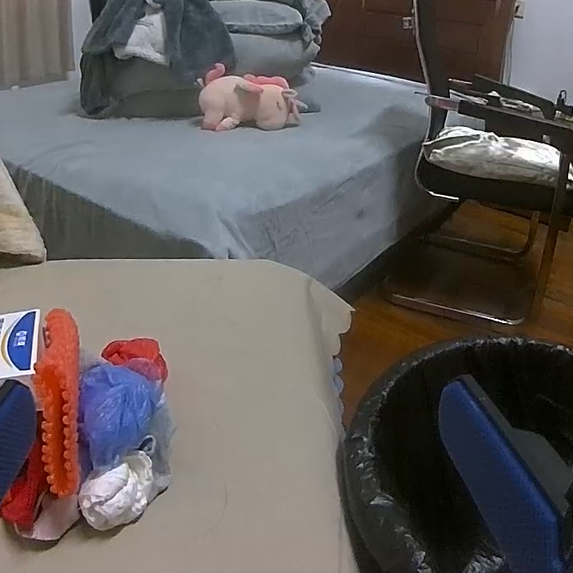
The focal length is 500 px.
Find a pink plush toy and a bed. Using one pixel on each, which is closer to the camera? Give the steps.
Pink plush toy: at (250, 102), depth ≈ 141.3 cm
Bed: at (221, 163), depth ≈ 112.3 cm
Compare the depths: 112.3 < 141.3
Closer: bed
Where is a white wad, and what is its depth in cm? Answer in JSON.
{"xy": [115, 495], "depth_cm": 29.0}
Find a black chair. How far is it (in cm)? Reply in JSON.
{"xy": [500, 179], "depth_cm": 117.4}
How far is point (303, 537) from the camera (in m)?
0.30
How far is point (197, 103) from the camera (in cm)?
158.1
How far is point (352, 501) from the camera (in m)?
0.32
